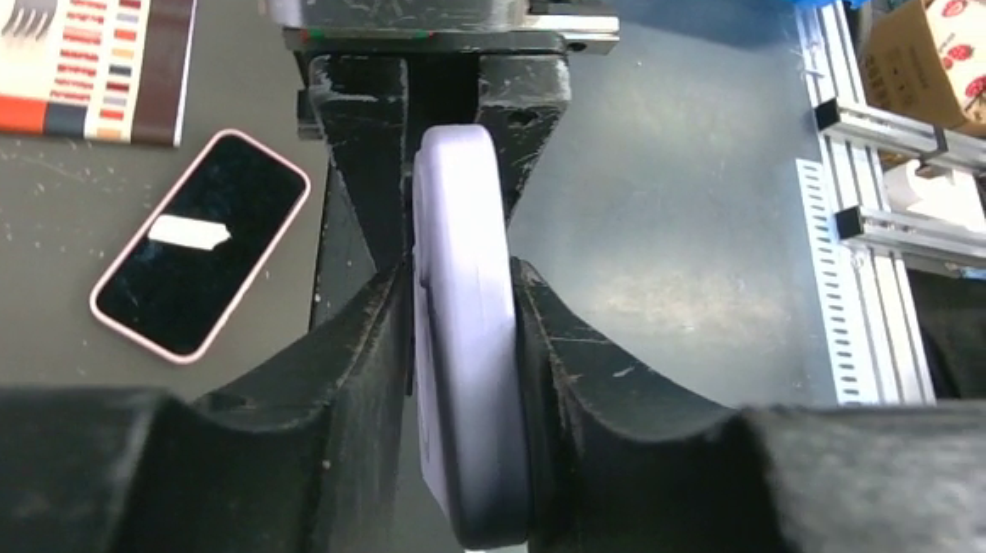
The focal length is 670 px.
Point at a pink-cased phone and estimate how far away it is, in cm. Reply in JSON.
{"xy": [121, 328], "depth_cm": 39.2}
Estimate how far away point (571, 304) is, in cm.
51.9
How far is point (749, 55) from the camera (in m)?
0.712
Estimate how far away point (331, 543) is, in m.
0.065
